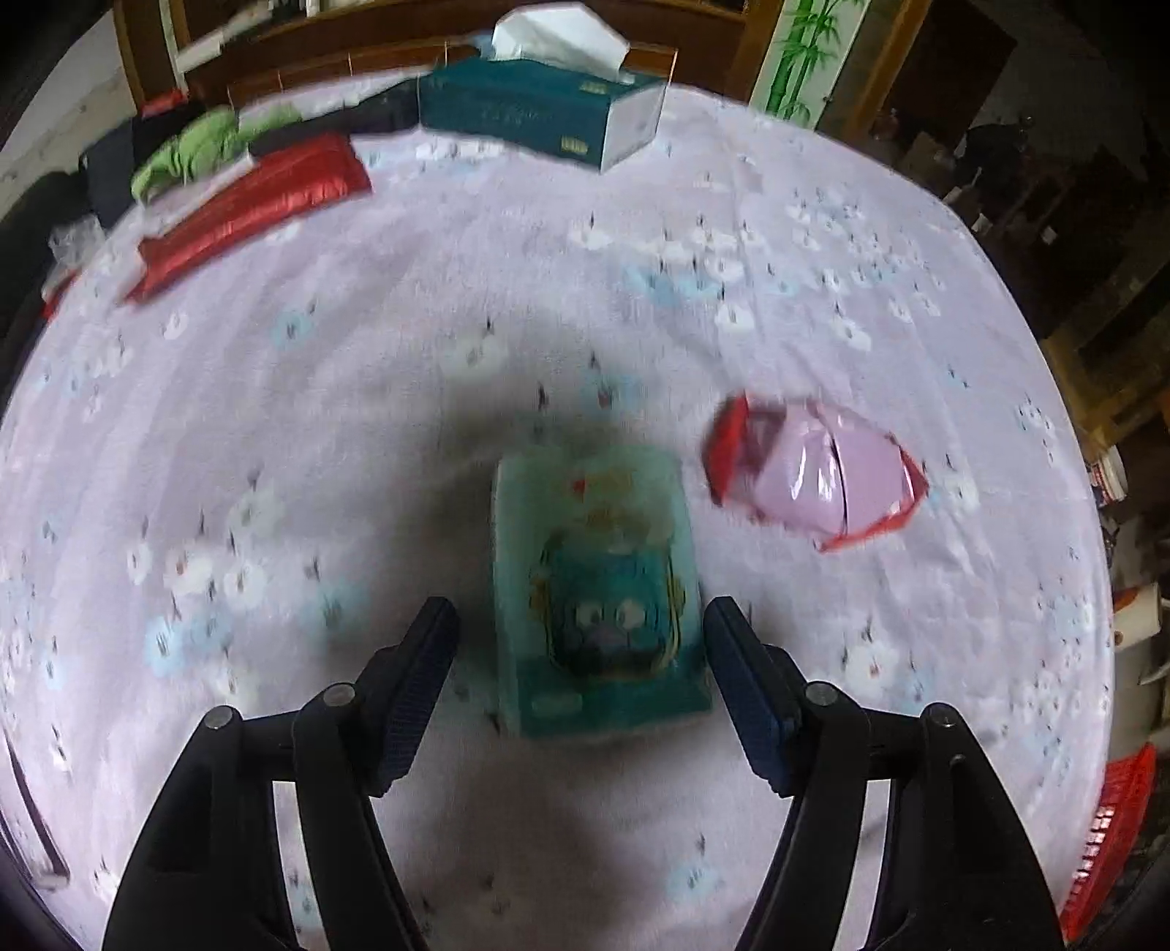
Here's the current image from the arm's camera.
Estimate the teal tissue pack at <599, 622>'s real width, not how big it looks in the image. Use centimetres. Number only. 5.2
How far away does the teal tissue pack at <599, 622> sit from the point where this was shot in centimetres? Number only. 10.6
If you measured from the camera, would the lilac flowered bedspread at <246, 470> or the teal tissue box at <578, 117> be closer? lilac flowered bedspread
